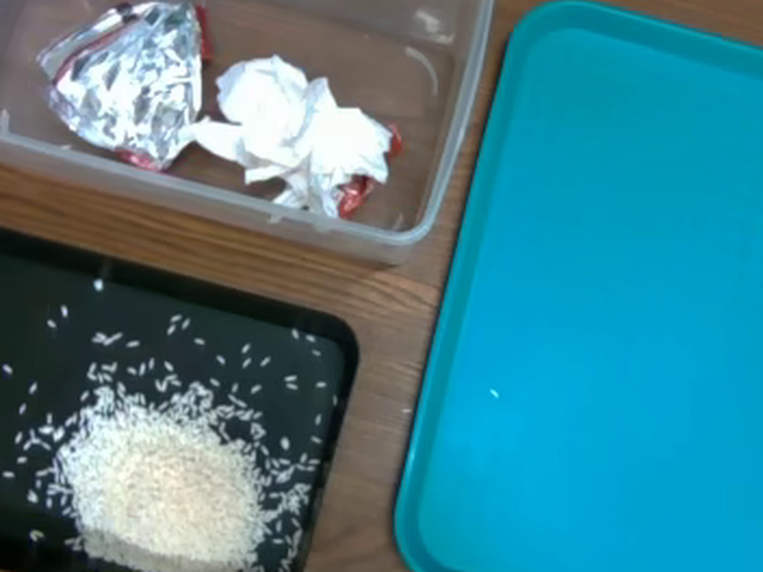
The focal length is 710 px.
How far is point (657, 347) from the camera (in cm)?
47.9
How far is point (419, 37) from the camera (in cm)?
48.4
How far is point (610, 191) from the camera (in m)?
0.490
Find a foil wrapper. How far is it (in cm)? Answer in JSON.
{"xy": [124, 68], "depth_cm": 43.4}
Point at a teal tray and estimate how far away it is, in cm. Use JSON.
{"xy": [634, 482], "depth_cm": 46.6}
